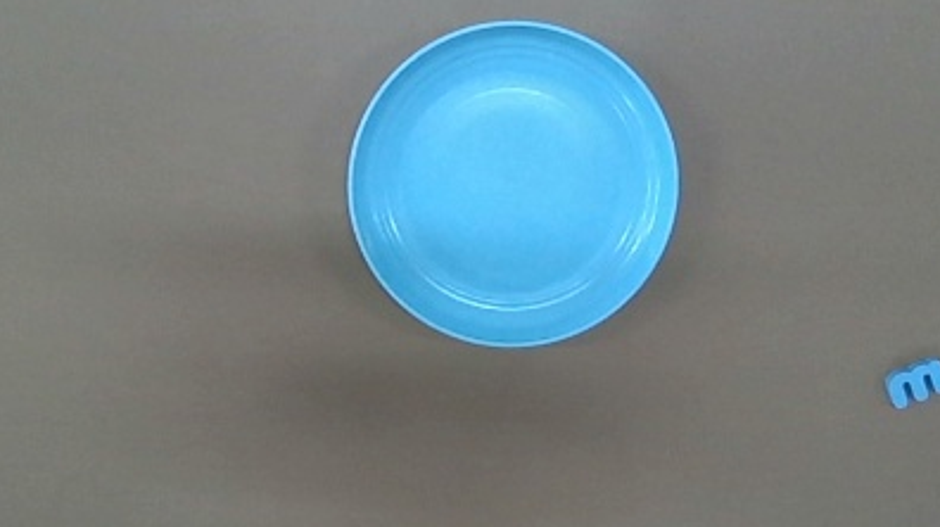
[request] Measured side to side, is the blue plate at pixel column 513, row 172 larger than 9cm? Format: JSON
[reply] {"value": true}
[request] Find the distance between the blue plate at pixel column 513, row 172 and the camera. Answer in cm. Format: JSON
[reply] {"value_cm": 56.7}
